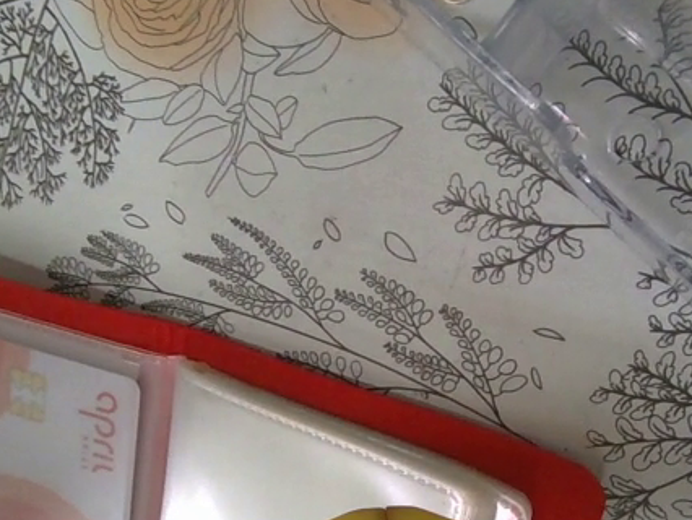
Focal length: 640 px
Could you estimate how far the flat bright-red folding card holder at pixel x=340, y=402 is from the camera? In inches, please. Answer in a sentence.
=> Its depth is about 4.6 inches.
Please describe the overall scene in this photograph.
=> A red holder with clear plastic pockets lies open on a pale surface decorated with line-drawn flowers and leaves, and a card is visible in its left pocket. A transparent plastic object occupies the upper right, and a yellowish object protrudes at the bottom edge.
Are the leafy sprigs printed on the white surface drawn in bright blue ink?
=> No, the sprigs are drawn in dark outlines.
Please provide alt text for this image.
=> An open card holder on a floral-patterned surface, near a clear plastic object.
What is the direct line distance between the flat bright-red folding card holder at pixel x=340, y=402 and the spot at pixel x=437, y=369? In inches, please. Tell me briefly.
=> Just about 0.8 inches.
Next, the distance between the spot at pixel x=351, y=109 and the spot at pixel x=311, y=259. In inches, please. Answer in a sentence.
=> I'd say 1.1 inches.
